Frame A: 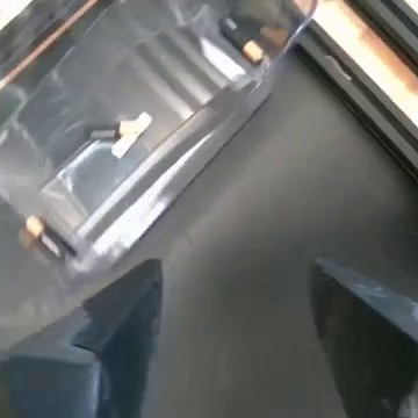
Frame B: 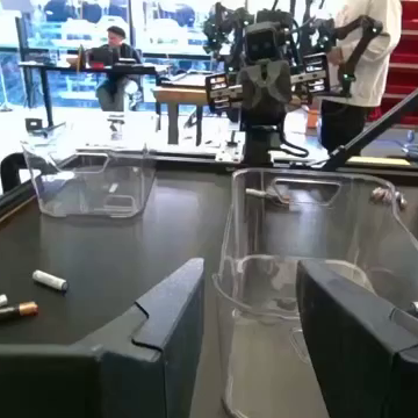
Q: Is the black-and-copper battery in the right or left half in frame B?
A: left
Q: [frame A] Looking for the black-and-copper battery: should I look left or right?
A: left
